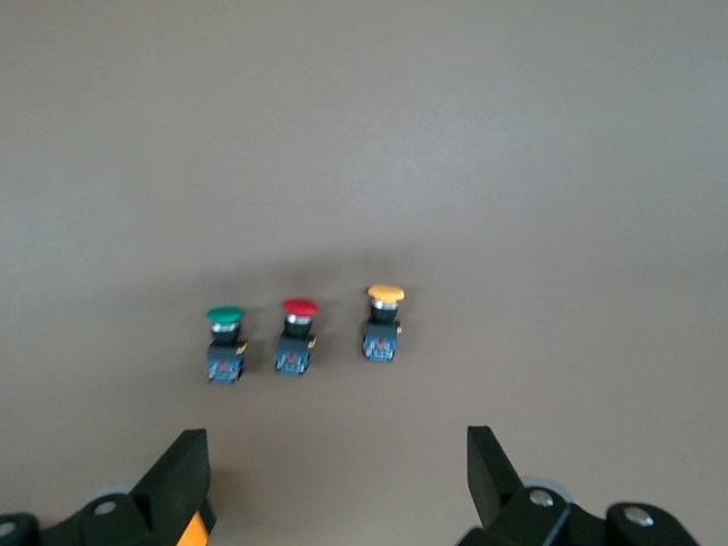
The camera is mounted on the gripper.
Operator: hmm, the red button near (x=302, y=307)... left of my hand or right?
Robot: Left
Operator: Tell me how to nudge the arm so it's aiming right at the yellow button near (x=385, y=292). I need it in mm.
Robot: Right: 33 millimetres, up: 4 millimetres
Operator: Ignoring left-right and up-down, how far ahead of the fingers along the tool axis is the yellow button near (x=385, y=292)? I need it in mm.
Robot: 313 millimetres
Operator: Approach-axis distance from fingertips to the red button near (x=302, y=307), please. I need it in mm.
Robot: 312 millimetres
